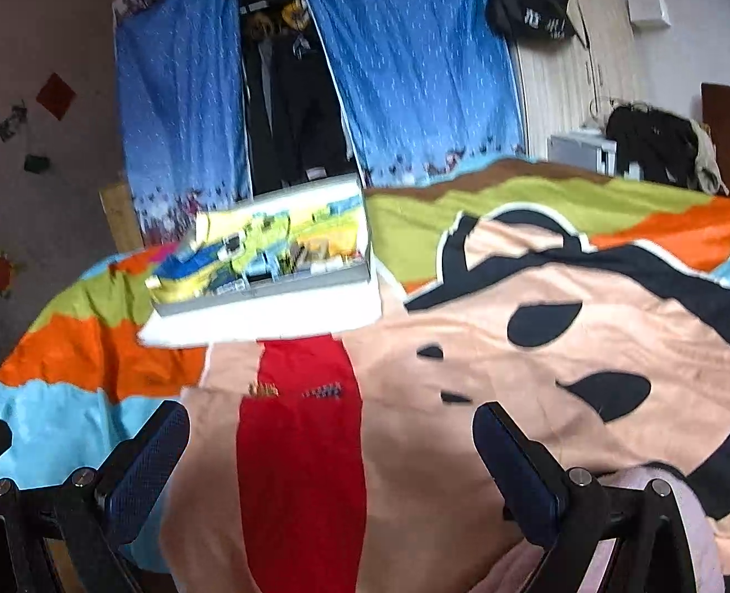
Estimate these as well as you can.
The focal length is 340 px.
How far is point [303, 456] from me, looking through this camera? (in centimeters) 25.2 cm
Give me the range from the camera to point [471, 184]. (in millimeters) 619 mm
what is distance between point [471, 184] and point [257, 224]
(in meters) 0.420 m
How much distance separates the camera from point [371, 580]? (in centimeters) 15.3 cm
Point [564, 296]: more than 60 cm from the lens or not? no
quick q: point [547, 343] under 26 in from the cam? yes
